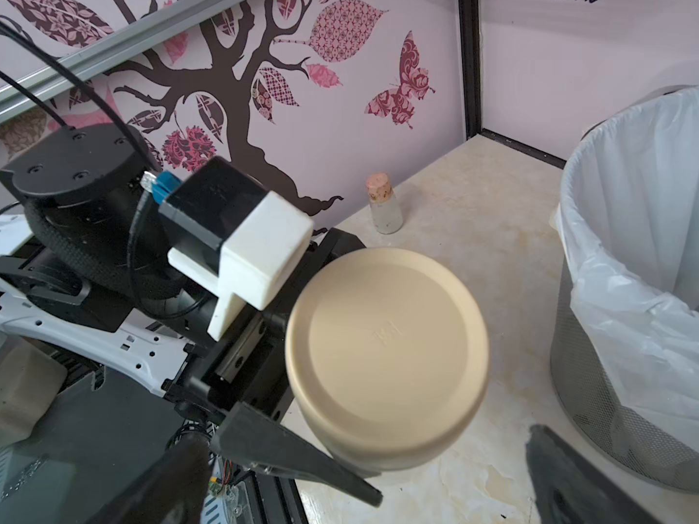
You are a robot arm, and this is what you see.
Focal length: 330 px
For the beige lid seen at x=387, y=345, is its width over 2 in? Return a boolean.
True
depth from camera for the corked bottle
It's 25.7 in away.
